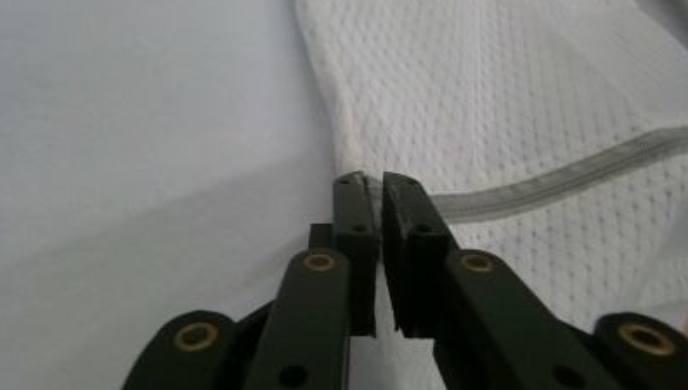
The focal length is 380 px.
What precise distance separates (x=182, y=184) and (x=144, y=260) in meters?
0.024

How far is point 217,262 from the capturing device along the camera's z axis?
10.9 centimetres

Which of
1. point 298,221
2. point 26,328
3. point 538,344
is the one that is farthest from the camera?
point 298,221

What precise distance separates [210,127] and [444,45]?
121 mm

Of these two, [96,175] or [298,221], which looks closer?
[96,175]

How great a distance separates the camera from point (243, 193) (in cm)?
11.8

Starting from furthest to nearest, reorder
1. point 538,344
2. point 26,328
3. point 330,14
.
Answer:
point 330,14
point 26,328
point 538,344

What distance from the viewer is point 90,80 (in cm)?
10.8

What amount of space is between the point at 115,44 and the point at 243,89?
40 millimetres

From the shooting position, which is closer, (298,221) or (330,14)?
(298,221)

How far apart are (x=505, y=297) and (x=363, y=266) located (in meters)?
0.028

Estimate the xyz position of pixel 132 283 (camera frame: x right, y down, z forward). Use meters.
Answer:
(-0.056, 0.024, 0.098)

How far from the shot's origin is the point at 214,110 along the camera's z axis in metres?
0.122

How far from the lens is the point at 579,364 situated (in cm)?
5.1

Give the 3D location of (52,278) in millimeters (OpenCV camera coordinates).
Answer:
(-73, 21, 91)

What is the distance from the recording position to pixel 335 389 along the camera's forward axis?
0.153 ft

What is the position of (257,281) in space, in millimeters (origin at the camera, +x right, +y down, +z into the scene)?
(-26, 26, 113)

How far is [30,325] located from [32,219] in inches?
1.02

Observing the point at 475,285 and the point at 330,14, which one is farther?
the point at 330,14

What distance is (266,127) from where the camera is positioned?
0.128 meters

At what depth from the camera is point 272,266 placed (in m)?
0.116

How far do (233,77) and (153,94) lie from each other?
2.7 cm

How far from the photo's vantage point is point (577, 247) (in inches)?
6.57
